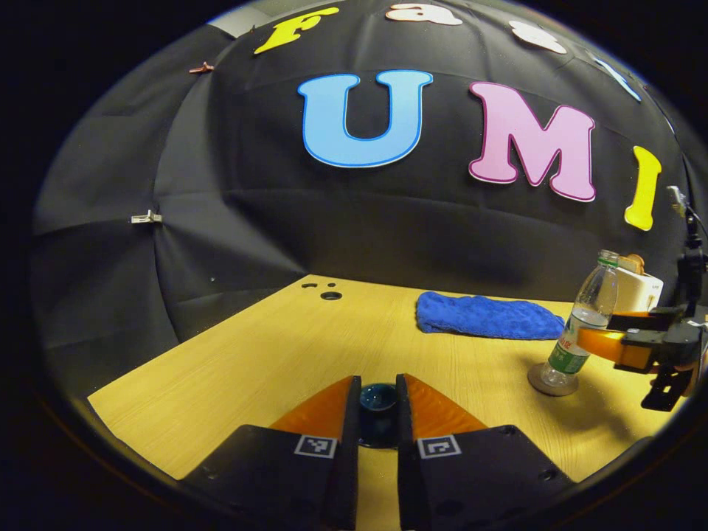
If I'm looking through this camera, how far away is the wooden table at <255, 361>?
about 313mm

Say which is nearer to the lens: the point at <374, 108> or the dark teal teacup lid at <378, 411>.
the dark teal teacup lid at <378, 411>

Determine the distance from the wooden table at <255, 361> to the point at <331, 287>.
about 369mm

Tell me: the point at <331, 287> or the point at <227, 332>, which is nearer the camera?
the point at <227, 332>

